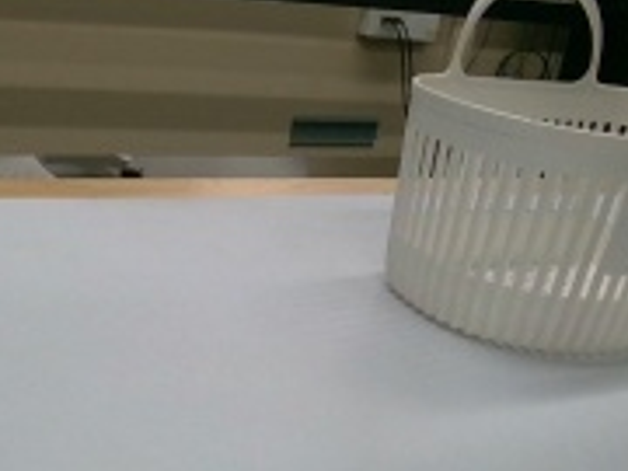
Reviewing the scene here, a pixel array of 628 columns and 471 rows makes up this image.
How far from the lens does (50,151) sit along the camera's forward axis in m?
1.451

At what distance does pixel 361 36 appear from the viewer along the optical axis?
5.380 ft

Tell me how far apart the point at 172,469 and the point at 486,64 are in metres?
1.664

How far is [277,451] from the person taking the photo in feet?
0.815

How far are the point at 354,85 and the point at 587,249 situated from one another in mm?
1400

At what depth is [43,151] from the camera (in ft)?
4.739

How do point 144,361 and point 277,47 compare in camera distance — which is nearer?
point 144,361

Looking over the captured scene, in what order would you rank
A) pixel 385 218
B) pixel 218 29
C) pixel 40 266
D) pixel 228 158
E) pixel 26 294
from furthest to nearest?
pixel 228 158 > pixel 218 29 > pixel 385 218 > pixel 40 266 > pixel 26 294

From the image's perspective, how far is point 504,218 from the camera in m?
0.325

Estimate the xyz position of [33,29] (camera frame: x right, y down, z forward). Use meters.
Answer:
(-0.507, -0.371, 1.334)

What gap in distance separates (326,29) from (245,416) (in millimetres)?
1419

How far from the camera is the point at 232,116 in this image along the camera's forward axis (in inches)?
62.54

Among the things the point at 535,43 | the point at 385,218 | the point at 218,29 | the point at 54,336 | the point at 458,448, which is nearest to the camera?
the point at 458,448

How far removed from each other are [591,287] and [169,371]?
17.9cm

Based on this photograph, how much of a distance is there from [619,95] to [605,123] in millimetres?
16

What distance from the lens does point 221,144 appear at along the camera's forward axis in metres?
1.607

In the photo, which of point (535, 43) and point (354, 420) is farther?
point (535, 43)

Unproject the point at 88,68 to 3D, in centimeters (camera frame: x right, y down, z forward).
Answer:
(-42.7, -31.7, 141.1)

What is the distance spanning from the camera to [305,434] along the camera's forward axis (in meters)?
0.261

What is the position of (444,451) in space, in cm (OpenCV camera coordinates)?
(4.5, 7.5, 26.5)

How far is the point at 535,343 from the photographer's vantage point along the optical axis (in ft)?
1.122

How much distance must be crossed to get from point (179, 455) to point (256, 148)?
1.434 metres

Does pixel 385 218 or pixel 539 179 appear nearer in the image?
pixel 539 179
